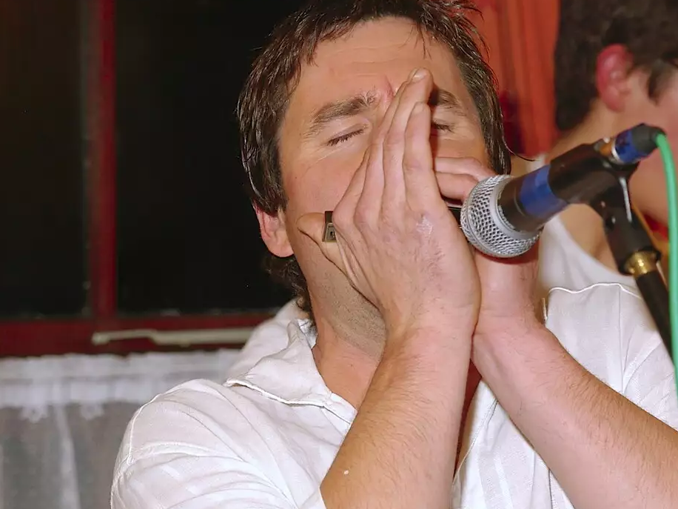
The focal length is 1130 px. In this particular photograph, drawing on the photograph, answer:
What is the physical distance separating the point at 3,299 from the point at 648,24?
160 cm

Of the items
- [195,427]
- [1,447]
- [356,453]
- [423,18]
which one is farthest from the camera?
[1,447]

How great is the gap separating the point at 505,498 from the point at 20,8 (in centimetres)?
184

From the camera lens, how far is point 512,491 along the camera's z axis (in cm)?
138

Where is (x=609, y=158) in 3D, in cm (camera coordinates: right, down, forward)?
(19, -7, 79)

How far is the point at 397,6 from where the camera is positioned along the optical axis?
1589mm

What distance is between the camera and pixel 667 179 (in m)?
0.81

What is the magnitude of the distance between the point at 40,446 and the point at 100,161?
0.68 metres

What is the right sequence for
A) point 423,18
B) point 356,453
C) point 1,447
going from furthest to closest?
point 1,447 → point 423,18 → point 356,453

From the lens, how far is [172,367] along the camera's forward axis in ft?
8.29

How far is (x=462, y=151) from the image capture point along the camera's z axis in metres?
1.44

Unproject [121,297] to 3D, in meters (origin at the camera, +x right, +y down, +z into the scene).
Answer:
(-0.52, 0.10, 2.75)

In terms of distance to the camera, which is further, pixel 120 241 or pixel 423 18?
pixel 120 241

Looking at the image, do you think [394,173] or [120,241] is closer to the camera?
[394,173]

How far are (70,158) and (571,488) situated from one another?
1.84 meters

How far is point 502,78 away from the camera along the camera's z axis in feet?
8.27

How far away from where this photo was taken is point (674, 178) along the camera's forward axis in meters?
0.80

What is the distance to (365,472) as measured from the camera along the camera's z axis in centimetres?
102

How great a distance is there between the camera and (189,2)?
9.17 feet

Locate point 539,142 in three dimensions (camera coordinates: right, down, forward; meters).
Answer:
(0.46, -0.25, 2.56)

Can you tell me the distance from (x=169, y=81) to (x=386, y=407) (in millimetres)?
1863

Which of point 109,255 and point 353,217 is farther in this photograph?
point 109,255

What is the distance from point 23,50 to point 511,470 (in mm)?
1769
